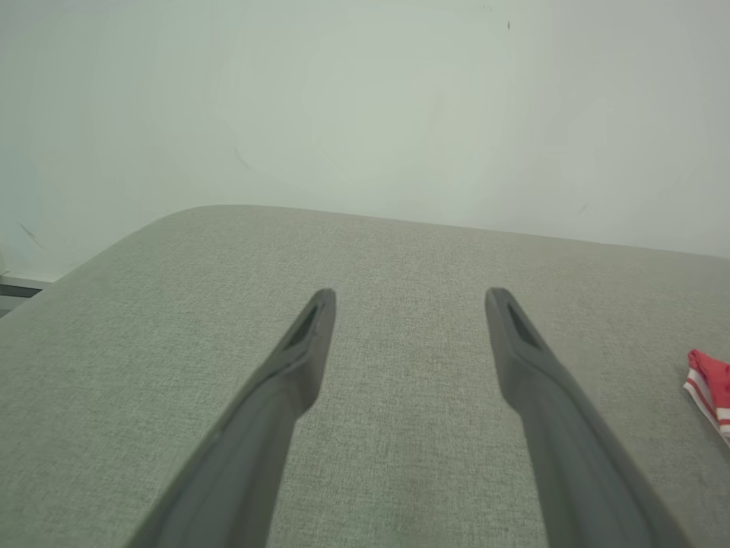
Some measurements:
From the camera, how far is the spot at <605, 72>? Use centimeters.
50.7 centimeters.
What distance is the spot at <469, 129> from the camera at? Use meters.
0.572 meters.
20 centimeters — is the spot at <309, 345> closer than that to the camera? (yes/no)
Yes.
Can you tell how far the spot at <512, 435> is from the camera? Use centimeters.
20.3 centimeters.
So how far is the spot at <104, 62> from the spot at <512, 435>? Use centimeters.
75.8 centimeters.
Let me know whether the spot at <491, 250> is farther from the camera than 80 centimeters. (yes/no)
No.
